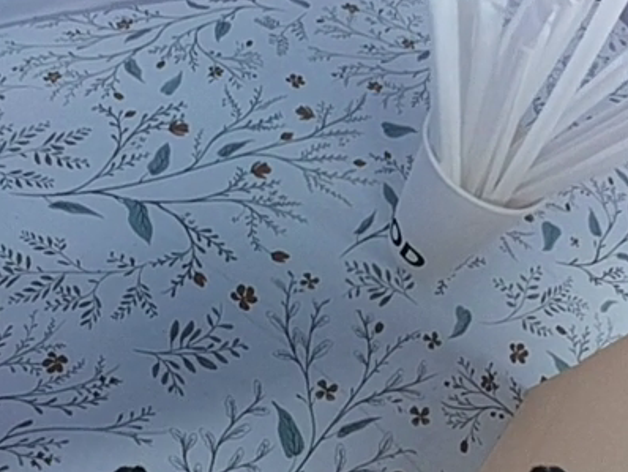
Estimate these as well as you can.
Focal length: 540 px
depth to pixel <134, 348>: 0.31 m
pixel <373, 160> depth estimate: 0.43 m
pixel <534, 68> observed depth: 0.22 m
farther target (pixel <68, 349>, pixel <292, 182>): Pixel <292, 182>
